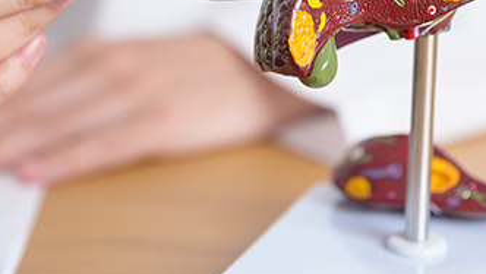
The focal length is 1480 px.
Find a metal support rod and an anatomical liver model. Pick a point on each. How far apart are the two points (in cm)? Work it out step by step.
Metal support rod: pixel (420, 141), depth ≈ 50.3 cm
Anatomical liver model: pixel (395, 3), depth ≈ 46.8 cm
Offset in the image plane ≈ 4.7 cm
Depth offset = 50.3 - 46.8 = 3.5 cm
Total distance = √(offset in the image plane² + depth offset²) = √(4.7² + 3.5²) = 5.9 cm
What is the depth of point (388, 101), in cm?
69.8
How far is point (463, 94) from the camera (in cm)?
72.4
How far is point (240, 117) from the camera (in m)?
0.716
